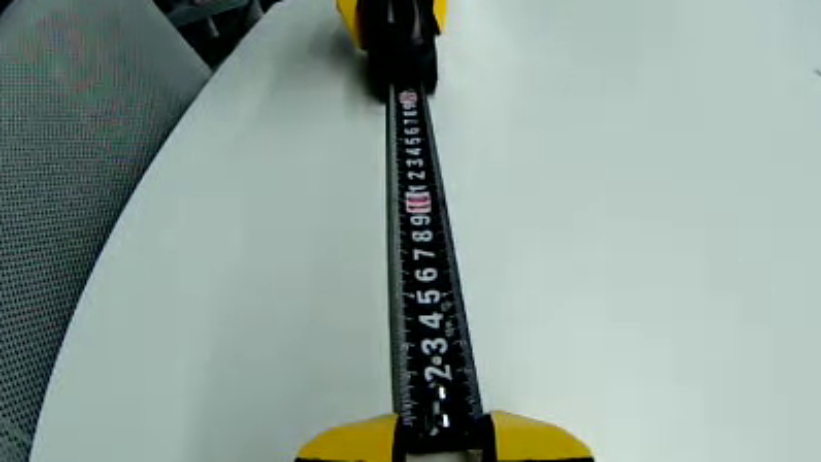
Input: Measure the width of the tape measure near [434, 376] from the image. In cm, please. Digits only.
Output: 2.6
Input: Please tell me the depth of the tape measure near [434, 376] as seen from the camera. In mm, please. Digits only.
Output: 131
